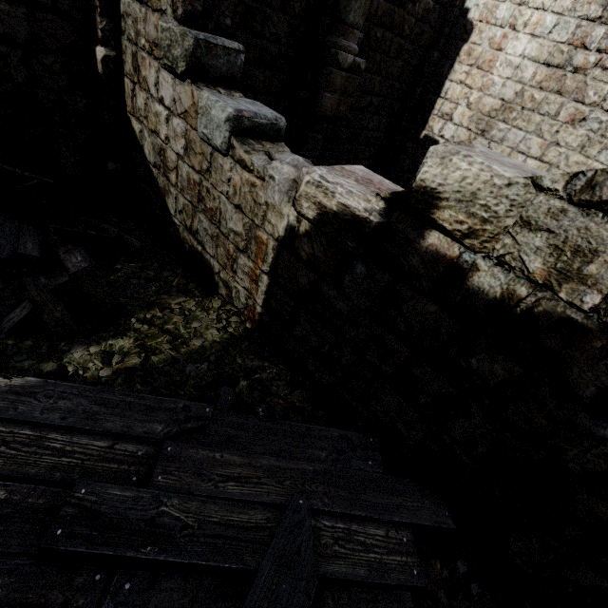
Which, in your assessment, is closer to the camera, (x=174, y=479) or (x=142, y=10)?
(x=174, y=479)

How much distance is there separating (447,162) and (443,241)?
51cm

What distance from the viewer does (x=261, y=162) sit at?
3.31 metres

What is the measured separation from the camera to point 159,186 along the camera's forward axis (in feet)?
16.2

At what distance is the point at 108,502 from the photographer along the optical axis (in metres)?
2.02

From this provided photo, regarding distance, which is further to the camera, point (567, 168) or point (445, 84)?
point (445, 84)

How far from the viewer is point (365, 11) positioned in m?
6.55

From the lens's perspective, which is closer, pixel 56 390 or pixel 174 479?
pixel 174 479

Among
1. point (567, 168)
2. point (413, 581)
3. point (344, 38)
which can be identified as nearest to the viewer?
point (413, 581)

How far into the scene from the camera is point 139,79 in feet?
14.6

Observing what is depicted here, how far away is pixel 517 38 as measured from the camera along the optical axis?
8234 mm

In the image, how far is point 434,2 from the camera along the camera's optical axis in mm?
8430

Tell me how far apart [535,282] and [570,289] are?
6.6 inches

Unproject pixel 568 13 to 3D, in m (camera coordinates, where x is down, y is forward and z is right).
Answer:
(-7.15, 7.49, 6.52)

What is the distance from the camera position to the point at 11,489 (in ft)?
6.69

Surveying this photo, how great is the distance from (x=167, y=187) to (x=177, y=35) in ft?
6.28

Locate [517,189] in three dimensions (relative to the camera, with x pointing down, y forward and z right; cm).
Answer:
(-66, 174, 122)

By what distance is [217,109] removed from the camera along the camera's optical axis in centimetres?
330

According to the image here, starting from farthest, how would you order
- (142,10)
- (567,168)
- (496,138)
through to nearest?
(496,138), (567,168), (142,10)

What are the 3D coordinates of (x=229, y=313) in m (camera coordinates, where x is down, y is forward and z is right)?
(0.14, 4.27, -1.05)

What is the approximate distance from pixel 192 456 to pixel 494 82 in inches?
466

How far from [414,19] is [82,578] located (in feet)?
40.4

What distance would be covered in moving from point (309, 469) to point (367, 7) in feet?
28.9
